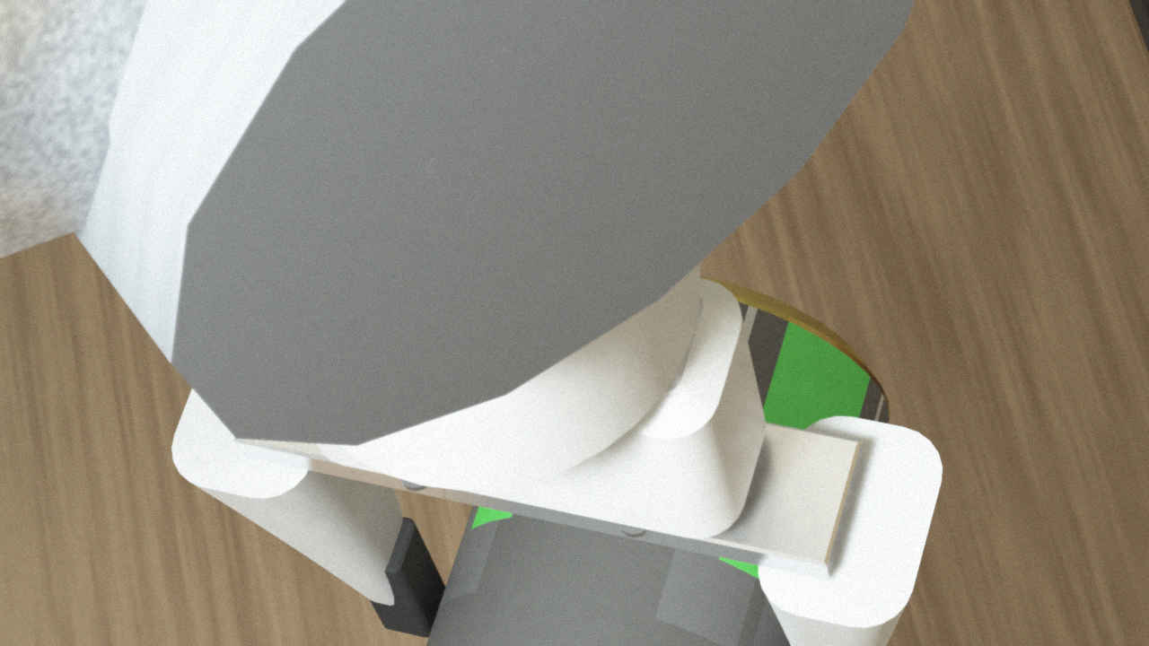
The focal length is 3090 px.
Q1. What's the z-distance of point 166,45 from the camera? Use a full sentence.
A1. The distance from the camera to point 166,45 is 271 mm.

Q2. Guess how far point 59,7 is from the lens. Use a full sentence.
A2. The image puts point 59,7 at a depth of 265 mm.

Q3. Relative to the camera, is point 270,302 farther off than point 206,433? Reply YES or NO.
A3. NO

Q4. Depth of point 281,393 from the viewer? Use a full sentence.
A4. From the viewpoint of this photo, point 281,393 is 305 mm away.

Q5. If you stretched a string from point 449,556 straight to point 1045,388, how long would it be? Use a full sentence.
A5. Going straight from point 449,556 to point 1045,388 covers 182 mm.

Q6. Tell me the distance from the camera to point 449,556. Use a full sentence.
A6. The range from the camera to point 449,556 is 878 mm.

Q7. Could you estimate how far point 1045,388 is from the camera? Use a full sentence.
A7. Point 1045,388 appears at a camera distance of 905 mm.

